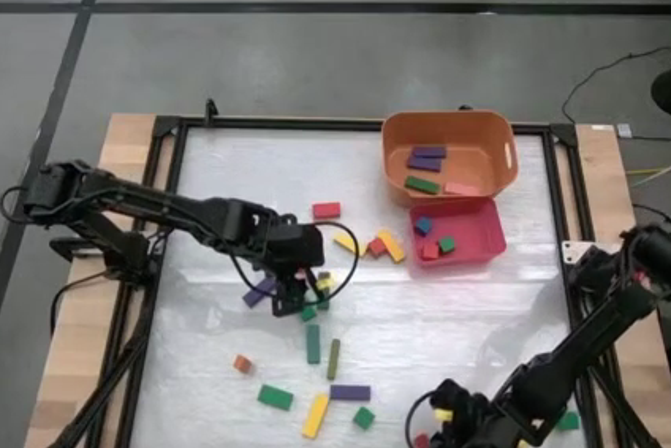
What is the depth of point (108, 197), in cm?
66.2
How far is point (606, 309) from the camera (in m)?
0.646
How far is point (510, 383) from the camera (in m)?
0.701
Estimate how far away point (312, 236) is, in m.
0.758
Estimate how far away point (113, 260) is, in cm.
89.0
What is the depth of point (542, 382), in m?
0.681
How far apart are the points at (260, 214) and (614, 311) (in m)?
0.506
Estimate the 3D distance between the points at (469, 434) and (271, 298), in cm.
37.7
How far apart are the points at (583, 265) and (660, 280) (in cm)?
26.5
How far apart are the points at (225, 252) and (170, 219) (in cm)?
9.1
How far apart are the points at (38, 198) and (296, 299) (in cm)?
39.8
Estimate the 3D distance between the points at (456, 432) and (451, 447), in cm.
2.3
